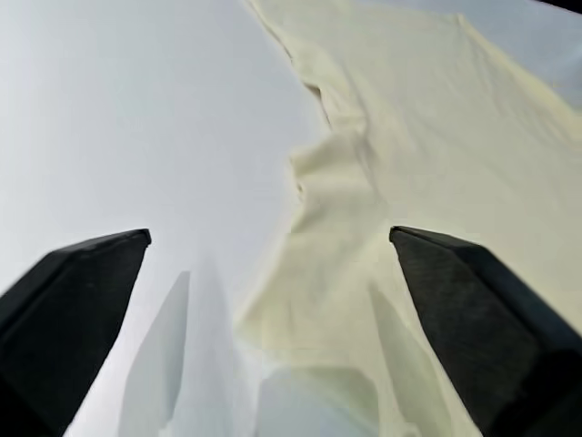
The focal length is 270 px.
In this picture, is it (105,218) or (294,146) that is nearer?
(105,218)

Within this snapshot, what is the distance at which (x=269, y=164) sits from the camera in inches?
6.77

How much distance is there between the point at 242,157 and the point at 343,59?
0.558ft

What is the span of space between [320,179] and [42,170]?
0.484ft

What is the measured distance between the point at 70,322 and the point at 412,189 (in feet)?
0.635

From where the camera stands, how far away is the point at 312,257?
0.145 meters

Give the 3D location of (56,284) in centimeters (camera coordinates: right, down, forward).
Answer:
(-5.0, 1.2, 6.0)

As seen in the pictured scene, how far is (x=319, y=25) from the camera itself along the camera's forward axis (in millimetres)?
291

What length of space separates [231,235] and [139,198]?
0.050m

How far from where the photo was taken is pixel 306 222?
155mm

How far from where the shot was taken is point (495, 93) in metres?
0.308

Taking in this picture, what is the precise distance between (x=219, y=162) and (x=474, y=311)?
14.4cm

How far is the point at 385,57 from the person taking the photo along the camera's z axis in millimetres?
288

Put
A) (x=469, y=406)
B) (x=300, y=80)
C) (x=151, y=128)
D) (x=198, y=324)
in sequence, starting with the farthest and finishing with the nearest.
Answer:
(x=300, y=80) → (x=151, y=128) → (x=198, y=324) → (x=469, y=406)

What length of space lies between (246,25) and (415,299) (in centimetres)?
28.0

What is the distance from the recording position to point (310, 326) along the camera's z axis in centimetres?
12.6

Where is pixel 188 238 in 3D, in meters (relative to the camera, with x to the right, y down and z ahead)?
(-0.048, 0.005, 0.134)

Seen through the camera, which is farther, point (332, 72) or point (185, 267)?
point (332, 72)

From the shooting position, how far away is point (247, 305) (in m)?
0.124

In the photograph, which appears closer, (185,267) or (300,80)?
(185,267)

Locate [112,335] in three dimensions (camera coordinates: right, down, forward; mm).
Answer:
(-50, 30, 79)

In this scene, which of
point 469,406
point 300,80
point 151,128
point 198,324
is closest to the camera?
point 469,406

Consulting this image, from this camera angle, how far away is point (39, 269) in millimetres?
61
